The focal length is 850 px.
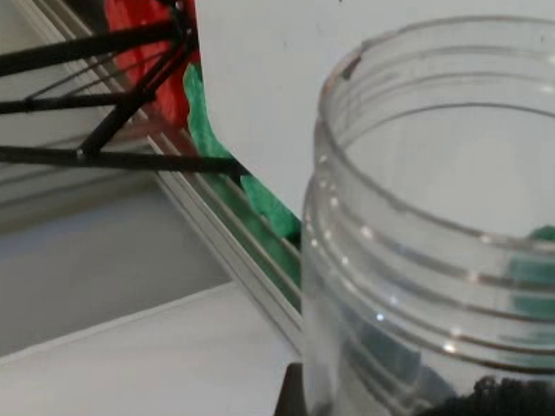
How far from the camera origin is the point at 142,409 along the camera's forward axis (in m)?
0.80

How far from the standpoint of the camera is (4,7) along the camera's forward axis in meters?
1.89

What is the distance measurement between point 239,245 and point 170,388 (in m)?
0.18

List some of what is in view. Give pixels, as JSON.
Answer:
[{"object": "jar", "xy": [496, 267]}]

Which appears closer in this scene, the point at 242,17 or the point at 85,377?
the point at 242,17

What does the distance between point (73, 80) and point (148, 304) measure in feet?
2.03

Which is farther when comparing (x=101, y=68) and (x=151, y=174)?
(x=101, y=68)

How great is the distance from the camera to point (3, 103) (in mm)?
992

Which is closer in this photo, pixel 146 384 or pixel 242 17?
pixel 242 17

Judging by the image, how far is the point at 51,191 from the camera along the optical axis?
110.6 centimetres

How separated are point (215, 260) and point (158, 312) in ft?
0.37

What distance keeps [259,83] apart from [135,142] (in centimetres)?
48.4

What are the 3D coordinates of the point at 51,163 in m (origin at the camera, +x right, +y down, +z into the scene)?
(-0.214, -0.042, 0.809)

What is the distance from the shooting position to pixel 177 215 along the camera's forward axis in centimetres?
109.5

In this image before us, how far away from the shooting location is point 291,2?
23.90 inches

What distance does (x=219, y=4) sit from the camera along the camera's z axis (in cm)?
73.4

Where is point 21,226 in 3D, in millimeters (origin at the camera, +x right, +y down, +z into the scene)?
(-325, 24, 1081)

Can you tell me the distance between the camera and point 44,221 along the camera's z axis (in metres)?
1.09
